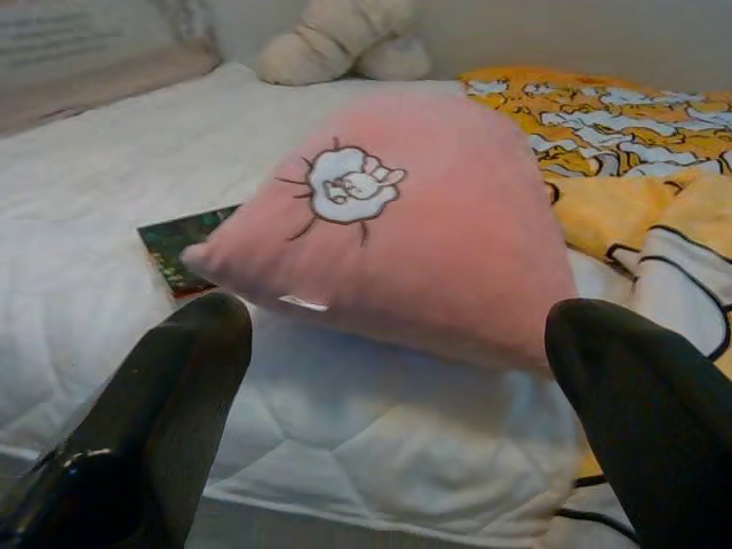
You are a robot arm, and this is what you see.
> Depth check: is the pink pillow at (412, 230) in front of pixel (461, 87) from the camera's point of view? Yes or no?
yes
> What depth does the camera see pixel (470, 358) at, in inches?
12.5 inches
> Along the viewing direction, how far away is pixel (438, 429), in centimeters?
34.1 centimeters
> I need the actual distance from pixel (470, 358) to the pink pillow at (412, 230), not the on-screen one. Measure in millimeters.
96 millimeters
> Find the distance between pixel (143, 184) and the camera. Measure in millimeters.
625 millimeters
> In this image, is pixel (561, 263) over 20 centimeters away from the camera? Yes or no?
yes
